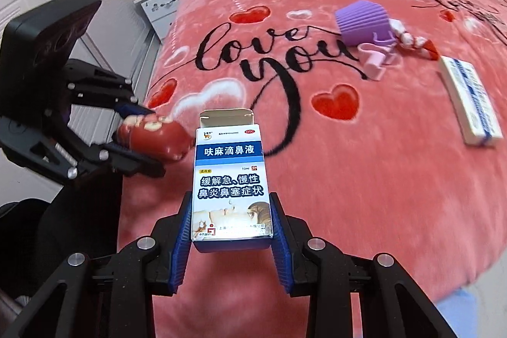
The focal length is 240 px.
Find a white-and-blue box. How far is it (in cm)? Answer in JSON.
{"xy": [231, 209], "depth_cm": 10.4}
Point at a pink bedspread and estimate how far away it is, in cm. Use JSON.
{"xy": [374, 163], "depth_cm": 17.3}
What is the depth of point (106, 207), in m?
0.238
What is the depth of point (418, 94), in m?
0.193
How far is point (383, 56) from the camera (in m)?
0.221
